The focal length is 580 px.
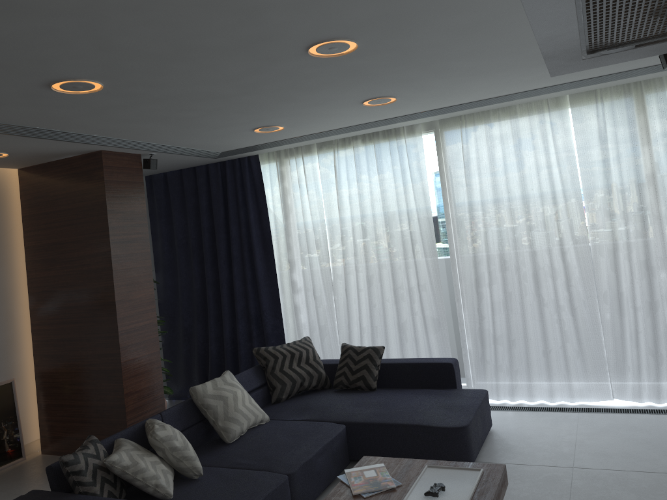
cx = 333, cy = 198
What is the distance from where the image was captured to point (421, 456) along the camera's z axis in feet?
12.6

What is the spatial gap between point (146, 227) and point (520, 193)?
3.31 meters

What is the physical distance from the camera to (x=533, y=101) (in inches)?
195

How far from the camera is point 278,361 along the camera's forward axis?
190 inches

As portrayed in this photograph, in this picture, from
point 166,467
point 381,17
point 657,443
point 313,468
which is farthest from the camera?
point 657,443

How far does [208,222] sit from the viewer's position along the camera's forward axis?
250 inches

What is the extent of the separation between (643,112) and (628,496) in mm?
2840

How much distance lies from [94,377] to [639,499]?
404cm

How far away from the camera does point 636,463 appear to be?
3580 millimetres

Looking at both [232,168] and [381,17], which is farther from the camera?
[232,168]

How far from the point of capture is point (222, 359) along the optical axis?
6298 mm

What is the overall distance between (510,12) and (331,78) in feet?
3.73

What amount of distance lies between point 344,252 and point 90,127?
266 centimetres

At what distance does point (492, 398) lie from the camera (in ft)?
16.6

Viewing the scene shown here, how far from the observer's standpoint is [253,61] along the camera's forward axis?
293cm

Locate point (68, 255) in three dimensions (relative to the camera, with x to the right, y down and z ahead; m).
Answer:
(-2.29, 0.49, 4.96)

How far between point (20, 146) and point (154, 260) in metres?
2.60

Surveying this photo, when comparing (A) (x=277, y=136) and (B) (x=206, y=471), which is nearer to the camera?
(B) (x=206, y=471)

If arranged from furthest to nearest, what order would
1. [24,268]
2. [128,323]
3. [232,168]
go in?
[232,168]
[24,268]
[128,323]

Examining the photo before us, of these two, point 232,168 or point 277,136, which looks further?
point 232,168

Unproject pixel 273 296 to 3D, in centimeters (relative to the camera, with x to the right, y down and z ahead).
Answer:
(-62, 102, 600)

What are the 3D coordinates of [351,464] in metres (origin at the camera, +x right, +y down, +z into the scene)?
(0.13, 1.88, 4.07)

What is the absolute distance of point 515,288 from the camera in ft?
16.4
